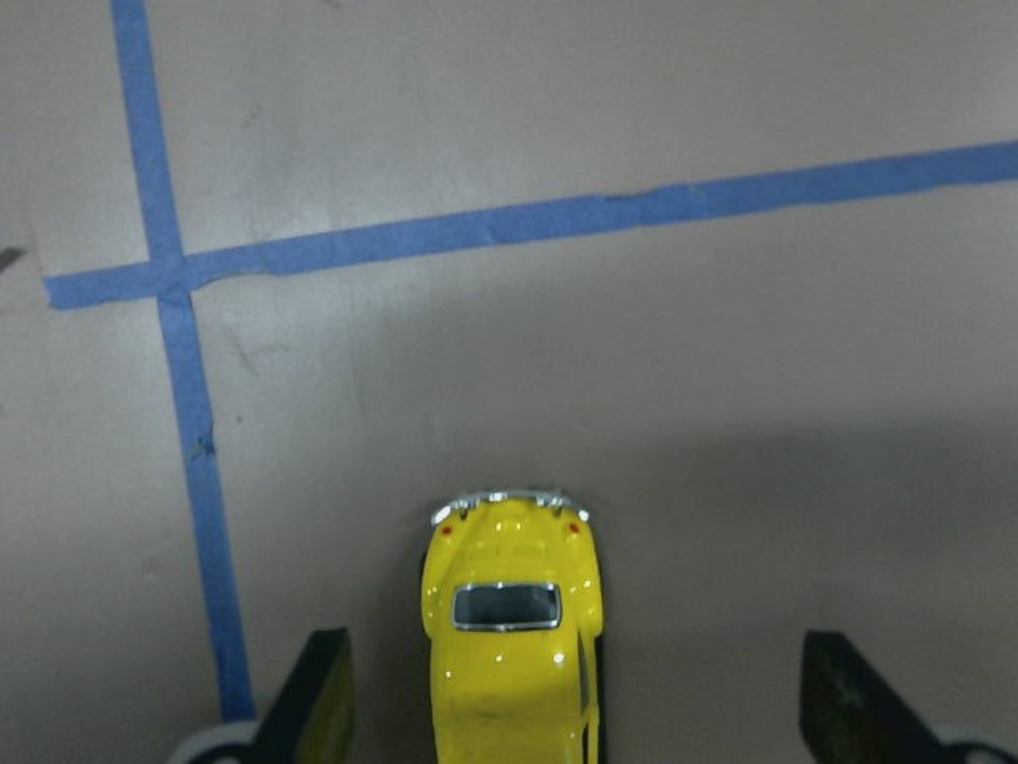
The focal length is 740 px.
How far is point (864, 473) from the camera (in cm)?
21.2
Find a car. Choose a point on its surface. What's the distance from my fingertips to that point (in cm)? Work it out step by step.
Where the fingertips would meet: at (570, 649), depth ≈ 16.0 cm
Car: at (511, 580), depth ≈ 18.3 cm
Ahead = object depth - fingertip depth = 18.3 - 16.0 = 2.3 cm
Right of the fingertips ≈ -1.3 cm
Down from the fingertips ≈ -0.9 cm
Straight-line distance = √(ahead² + right² + down²) = √(2.3² + (-1.3)² + (-0.9)²) = 2.8 cm
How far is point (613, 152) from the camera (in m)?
0.213
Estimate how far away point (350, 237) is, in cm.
21.7
